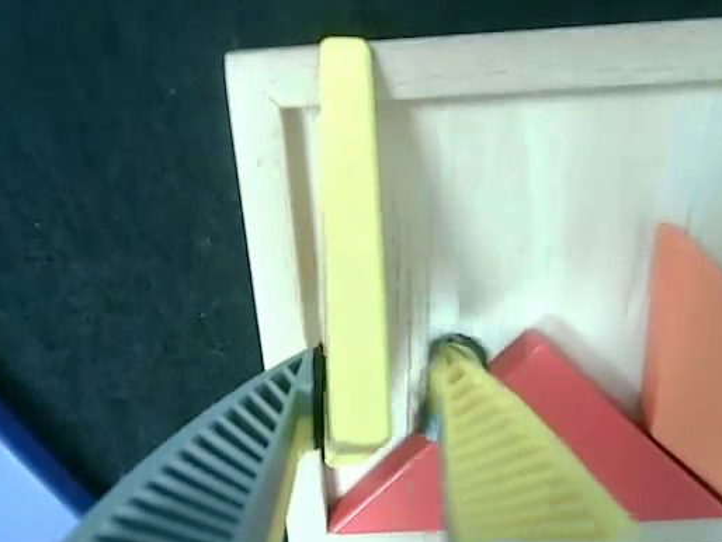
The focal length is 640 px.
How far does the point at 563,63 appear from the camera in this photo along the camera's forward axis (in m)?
0.113

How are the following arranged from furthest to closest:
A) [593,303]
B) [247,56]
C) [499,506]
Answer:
1. [593,303]
2. [247,56]
3. [499,506]

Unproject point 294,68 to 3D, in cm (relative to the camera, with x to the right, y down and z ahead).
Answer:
(-1.2, -3.5, 11.2)

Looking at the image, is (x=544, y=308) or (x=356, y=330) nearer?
(x=356, y=330)

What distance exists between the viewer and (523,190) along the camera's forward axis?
122 millimetres

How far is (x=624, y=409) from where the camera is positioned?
5.51 inches

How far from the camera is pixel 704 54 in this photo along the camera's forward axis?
112mm

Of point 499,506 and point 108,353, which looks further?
point 108,353

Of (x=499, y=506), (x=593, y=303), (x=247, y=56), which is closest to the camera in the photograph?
(x=499, y=506)

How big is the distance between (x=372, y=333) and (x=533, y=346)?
0.136 ft

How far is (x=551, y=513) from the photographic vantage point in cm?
8.8

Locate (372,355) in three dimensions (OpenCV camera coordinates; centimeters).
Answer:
(0.2, 1.4, 10.7)

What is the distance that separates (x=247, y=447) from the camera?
9.8 centimetres

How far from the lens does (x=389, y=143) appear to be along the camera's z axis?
119 millimetres

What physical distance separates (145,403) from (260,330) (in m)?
0.032

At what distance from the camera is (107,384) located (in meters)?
0.137

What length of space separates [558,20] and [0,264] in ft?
0.382

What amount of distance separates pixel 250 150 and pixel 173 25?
0.083 ft

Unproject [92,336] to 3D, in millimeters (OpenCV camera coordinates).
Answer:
(-56, 14, 133)

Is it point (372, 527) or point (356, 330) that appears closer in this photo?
point (356, 330)

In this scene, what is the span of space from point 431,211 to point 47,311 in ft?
0.266

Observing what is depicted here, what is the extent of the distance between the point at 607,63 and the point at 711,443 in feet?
0.270

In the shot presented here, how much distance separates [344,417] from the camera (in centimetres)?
10.7
